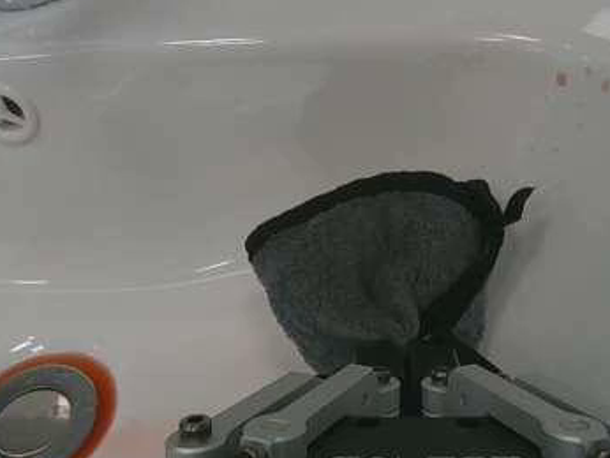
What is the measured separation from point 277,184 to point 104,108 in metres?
0.080

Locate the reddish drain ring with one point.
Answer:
(32, 418)

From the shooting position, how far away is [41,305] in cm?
34.5

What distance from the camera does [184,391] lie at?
12.13 inches

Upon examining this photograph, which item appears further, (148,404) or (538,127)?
(148,404)

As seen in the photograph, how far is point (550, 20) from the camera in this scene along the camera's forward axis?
0.257 metres

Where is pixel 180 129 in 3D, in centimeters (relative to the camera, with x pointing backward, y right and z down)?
(-29.7, -5.2, -4.3)

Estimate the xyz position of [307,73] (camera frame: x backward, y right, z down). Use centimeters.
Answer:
(-27.4, 0.1, -6.3)

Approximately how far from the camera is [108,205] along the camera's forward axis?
12.70 inches

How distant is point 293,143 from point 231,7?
6.5cm

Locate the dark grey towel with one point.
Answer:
(379, 265)

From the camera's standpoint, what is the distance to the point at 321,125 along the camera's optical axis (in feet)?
0.925

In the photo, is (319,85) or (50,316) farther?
(50,316)

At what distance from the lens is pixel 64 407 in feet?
1.050

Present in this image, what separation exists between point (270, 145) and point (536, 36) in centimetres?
11.6

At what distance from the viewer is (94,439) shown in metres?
0.308

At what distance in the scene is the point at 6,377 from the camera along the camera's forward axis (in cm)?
33.5

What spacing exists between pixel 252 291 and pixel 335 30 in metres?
0.123
